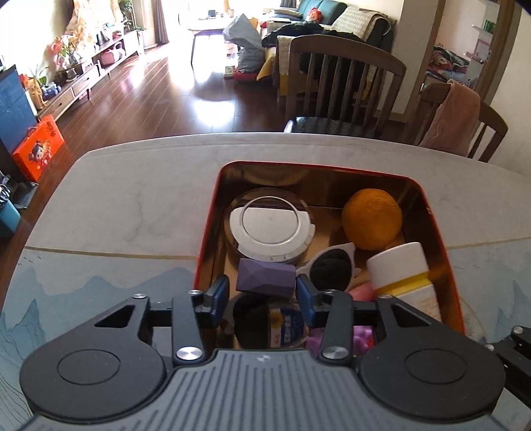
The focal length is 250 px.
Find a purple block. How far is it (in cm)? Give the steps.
Pixel: (257, 277)
Opposite edges: (264, 293), (268, 262)
Size in pixels = √((268 − 264)² + (293 − 262)²) = 31 px
Physical size ≈ 2.1 cm
Depth = focal length × physical size / size in pixels = 250 × 2.1 / 31 = 16.9 cm
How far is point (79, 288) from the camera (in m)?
0.189
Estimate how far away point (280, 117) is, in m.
1.797
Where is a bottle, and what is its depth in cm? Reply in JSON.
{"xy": [399, 271], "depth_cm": 14.0}
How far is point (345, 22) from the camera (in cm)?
148.4
